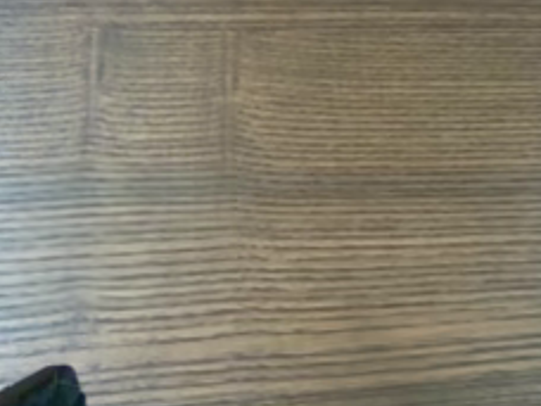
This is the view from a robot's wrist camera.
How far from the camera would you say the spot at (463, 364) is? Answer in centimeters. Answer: 21.9
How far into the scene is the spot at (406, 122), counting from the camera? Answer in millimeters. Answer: 228
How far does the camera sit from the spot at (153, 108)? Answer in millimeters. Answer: 227
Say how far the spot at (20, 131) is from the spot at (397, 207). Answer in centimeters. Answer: 10.3
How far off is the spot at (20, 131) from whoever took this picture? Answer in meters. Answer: 0.226
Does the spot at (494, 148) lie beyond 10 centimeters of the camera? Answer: Yes
